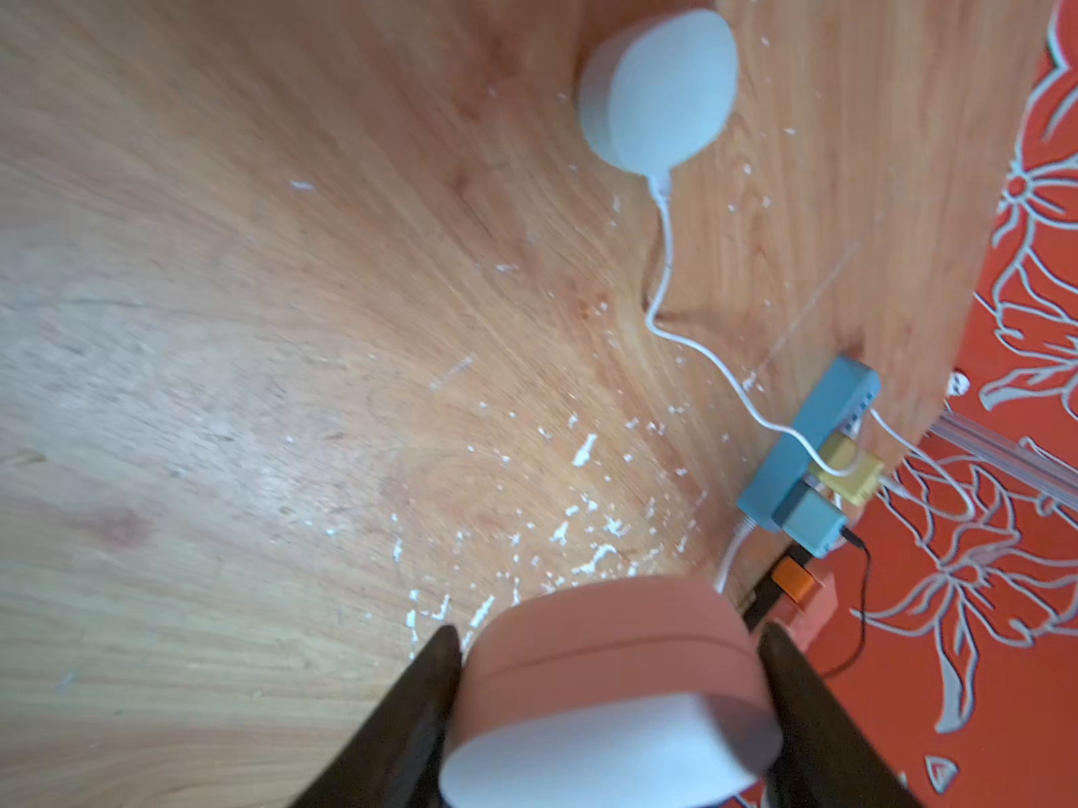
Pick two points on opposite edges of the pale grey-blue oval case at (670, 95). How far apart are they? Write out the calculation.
Physical span ≈ 5.0 cm
Edge pixels: (609, 41), (717, 137)
Apparent span = √((717 - 609)² + (137 - 41)²) = 144 px
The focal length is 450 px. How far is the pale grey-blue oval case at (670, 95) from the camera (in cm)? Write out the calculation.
Distance from the camera = focal length · physical span / apparent span = 450 · 5.0 / 144 = 15.6 cm
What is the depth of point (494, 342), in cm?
18.3
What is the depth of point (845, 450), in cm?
37.1
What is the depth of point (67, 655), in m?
0.142
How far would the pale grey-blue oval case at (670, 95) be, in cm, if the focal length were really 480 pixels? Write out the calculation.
Distance from the camera = focal length · physical span / apparent span = 480 · 5.0 / 144 = 16.7 cm
